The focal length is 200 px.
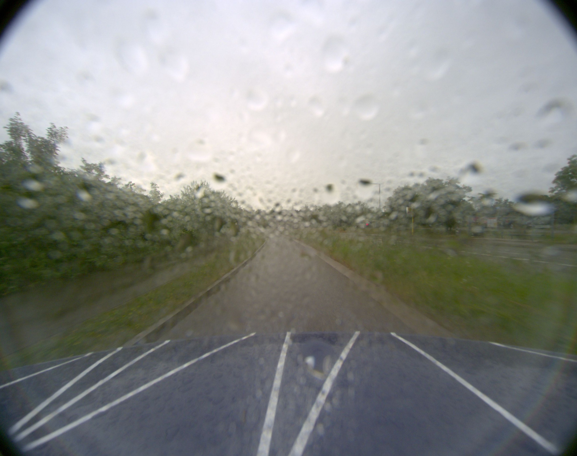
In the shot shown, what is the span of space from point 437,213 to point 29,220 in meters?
29.4

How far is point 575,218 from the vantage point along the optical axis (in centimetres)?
2352

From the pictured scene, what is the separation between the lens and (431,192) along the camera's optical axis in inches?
856

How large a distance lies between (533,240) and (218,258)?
22416mm

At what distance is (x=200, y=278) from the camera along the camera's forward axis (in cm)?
621

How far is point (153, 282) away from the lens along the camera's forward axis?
608 cm

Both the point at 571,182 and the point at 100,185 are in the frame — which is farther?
the point at 571,182

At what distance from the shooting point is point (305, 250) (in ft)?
50.6

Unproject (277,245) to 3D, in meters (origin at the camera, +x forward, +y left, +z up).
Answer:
(20.58, 1.21, -1.52)

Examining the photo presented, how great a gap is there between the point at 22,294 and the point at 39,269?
648 millimetres

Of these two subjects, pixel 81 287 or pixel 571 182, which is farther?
pixel 571 182

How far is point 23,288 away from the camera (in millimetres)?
5155

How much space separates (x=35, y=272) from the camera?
18.3 ft

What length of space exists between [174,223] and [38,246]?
433 inches

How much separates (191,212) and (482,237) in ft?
98.0

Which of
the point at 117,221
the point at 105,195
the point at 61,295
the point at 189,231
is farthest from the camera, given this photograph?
the point at 189,231

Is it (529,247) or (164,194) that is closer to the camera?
(529,247)

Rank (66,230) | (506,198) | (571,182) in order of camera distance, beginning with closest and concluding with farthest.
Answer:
(66,230) → (571,182) → (506,198)

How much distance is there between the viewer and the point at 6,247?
5.21 meters

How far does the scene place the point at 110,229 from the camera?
9.43m

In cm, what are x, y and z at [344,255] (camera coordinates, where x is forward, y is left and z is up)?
(887, -240, -110)

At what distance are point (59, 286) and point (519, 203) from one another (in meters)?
50.2

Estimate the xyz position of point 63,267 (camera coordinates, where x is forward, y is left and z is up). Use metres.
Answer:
(6.42, 7.17, -1.16)
